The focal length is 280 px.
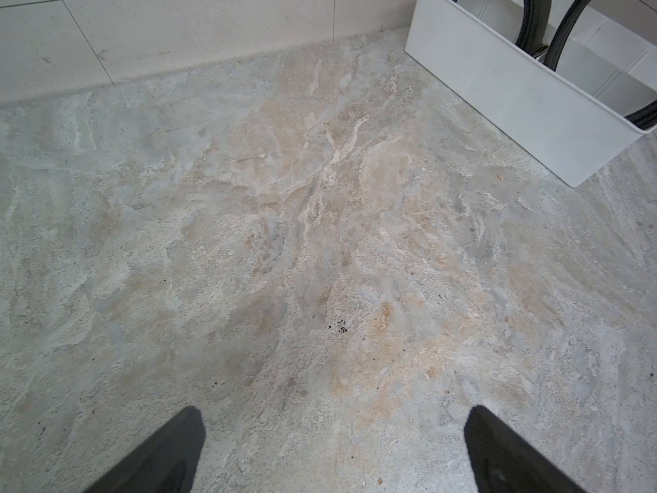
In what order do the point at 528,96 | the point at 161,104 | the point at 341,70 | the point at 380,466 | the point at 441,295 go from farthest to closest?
the point at 341,70 → the point at 161,104 → the point at 528,96 → the point at 441,295 → the point at 380,466

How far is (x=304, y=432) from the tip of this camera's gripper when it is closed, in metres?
0.141

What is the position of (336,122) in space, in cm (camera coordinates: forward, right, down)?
(35.5, 1.1, -14.6)

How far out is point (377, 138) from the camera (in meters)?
0.346

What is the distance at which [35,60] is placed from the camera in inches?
13.71

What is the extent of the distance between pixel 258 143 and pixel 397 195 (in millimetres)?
174

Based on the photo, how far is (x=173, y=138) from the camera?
0.334 m

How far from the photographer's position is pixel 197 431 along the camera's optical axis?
90 mm

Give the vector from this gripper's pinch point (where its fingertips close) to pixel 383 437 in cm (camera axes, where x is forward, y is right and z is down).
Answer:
(11.4, 4.0, 8.4)

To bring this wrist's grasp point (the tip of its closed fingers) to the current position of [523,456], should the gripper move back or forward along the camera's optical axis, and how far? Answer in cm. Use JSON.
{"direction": "back", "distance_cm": 2.8}

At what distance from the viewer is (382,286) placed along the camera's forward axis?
0.261 meters

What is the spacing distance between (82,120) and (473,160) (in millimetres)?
470

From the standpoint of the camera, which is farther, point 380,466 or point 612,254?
point 612,254

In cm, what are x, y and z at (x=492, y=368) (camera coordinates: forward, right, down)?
(23.1, 14.3, 9.9)

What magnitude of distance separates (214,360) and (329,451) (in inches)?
4.48

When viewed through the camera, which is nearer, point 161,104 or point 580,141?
point 580,141

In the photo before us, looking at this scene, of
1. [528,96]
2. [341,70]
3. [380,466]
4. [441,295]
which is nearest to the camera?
[380,466]

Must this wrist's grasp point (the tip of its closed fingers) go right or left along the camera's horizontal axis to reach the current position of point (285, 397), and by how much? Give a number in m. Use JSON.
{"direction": "left", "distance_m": 0.037}

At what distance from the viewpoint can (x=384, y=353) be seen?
0.769ft

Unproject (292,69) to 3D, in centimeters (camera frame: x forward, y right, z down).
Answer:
(39.6, -5.0, -23.1)

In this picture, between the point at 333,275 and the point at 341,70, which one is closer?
the point at 333,275

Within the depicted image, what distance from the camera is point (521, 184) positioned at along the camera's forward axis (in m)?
0.324

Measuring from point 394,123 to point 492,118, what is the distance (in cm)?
13.2

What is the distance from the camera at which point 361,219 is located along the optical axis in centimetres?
29.3

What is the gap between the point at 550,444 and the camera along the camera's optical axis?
0.682 ft

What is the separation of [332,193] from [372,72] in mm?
210

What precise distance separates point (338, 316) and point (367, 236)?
84 mm
